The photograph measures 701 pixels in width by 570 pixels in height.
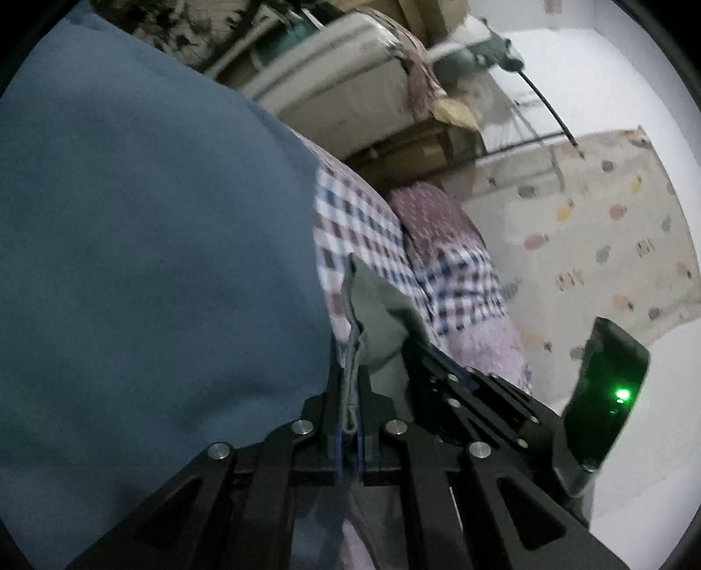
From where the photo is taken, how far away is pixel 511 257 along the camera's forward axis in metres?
1.044

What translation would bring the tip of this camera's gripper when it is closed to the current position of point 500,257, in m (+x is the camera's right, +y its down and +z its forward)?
(0.709, -0.243, 0.939)

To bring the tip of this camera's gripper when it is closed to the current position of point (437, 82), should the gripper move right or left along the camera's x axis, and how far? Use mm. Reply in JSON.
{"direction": "right", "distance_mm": 291}

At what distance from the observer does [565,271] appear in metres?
0.929

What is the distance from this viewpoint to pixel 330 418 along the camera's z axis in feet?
0.266

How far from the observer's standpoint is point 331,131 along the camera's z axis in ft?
2.581

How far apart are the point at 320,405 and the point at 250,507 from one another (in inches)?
1.92

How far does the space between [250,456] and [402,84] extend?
2.987 feet

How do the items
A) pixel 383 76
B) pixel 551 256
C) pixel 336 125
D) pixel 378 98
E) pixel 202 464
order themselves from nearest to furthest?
pixel 202 464, pixel 383 76, pixel 378 98, pixel 336 125, pixel 551 256

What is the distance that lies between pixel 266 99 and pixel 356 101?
0.894 feet

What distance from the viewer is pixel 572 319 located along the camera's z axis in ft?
3.039

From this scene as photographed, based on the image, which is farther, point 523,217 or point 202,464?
point 523,217

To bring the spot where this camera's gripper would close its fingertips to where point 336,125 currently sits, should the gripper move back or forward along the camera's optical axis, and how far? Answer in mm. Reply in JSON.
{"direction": "forward", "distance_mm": 628}

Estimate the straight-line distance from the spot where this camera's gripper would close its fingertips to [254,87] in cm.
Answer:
85.5

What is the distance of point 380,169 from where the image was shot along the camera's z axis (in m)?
1.037

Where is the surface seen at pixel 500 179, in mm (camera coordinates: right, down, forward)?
(727, -582, 1016)

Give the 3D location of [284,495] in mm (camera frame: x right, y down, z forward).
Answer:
(-14, 44, 49)

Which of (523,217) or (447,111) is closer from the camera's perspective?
(447,111)

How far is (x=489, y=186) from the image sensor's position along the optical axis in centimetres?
104.6

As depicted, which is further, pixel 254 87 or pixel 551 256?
pixel 551 256

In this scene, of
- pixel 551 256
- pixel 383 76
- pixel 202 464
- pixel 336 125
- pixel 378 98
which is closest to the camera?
pixel 202 464

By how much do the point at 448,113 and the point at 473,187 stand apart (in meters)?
0.440

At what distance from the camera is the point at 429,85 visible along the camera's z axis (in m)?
0.608

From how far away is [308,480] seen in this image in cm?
6.3

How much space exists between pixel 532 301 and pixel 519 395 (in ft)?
3.819

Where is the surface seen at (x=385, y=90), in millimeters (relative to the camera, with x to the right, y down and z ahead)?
(125, -647, 625)

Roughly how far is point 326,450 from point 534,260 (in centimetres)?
129.1
